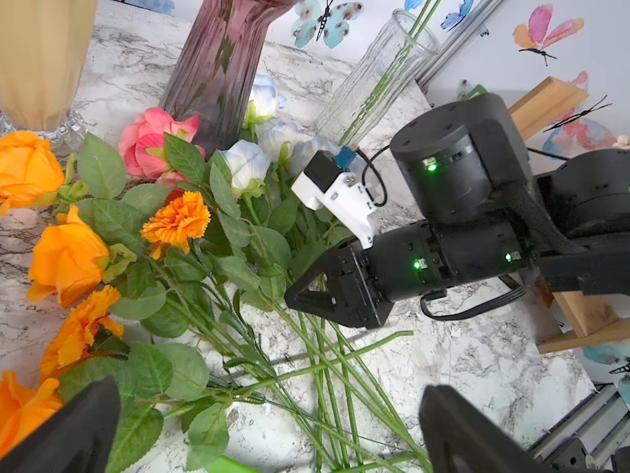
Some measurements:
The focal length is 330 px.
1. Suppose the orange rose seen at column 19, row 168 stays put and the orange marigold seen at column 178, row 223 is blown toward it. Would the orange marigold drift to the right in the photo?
no
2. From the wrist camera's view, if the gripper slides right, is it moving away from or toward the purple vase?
away from
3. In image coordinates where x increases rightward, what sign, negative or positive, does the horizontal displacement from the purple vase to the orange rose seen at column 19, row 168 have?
negative
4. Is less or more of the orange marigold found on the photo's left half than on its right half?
more
